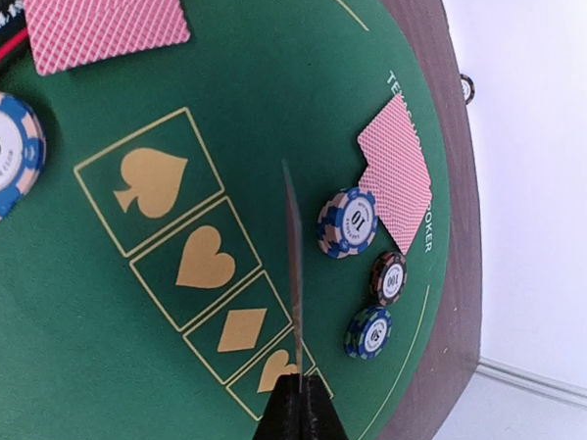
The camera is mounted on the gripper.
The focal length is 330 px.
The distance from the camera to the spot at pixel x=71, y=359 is 11.2 centimeters.
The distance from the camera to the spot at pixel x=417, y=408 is 36.8 centimeters.
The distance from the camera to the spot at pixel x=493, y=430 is 46.2 centimeters.
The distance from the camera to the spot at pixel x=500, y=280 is 46.2 centimeters.
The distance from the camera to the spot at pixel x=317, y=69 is 17.8 centimeters.
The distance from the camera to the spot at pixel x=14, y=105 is 7.9 centimeters.
